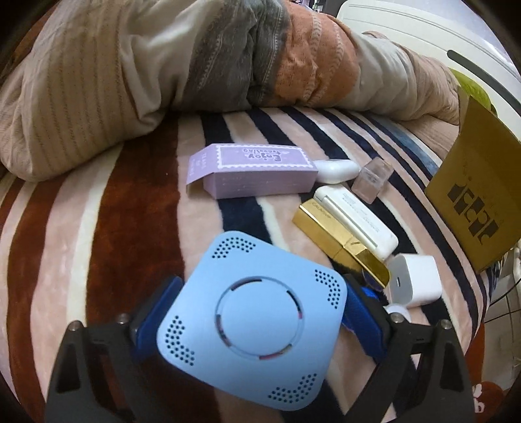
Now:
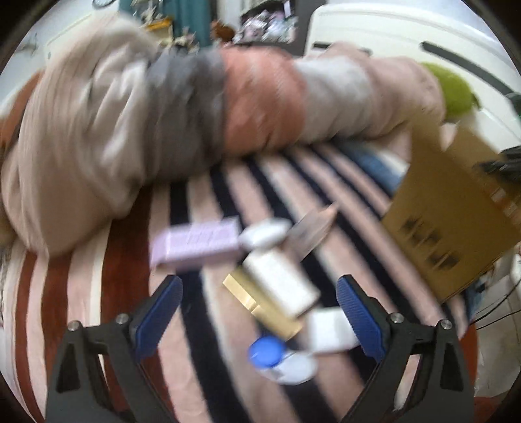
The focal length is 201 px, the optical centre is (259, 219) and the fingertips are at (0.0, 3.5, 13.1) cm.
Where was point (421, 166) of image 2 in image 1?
[473, 131]
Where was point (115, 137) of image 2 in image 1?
[174, 26]
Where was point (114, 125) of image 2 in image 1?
[177, 14]
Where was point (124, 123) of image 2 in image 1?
[190, 15]
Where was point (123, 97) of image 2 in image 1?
out of view
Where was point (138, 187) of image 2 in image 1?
[170, 104]
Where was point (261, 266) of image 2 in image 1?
[338, 200]
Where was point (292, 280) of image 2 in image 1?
[375, 219]
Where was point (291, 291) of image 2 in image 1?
[377, 231]
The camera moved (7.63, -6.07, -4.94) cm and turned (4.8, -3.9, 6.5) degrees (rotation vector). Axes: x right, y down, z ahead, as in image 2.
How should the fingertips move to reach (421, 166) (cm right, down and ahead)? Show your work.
In image 1: (473, 131)
Lens distortion: too large to triangulate
Depth ≈ 15.6 cm
Right of the camera ≈ 17.2 cm
Down from the camera ≈ -5.7 cm
From the fingertips = (right, down, depth) - fingertips = (17.2, -5.7, 15.6) - (0.0, 3.5, 13.1) = (17.2, -9.2, 2.5) cm
Would the fingertips close on that exact spot? no
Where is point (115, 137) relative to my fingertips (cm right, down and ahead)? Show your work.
In image 1: (174, 26)
Lens distortion: too large to triangulate
Depth ≈ 17.0 cm
Right of the camera ≈ -16.5 cm
Down from the camera ≈ -9.4 cm
From the fingertips = (right, down, depth) - fingertips = (-16.5, -9.4, 17.0) - (0.0, 3.5, 13.1) = (-16.5, -12.9, 3.9) cm
Would the fingertips close on that exact spot? no
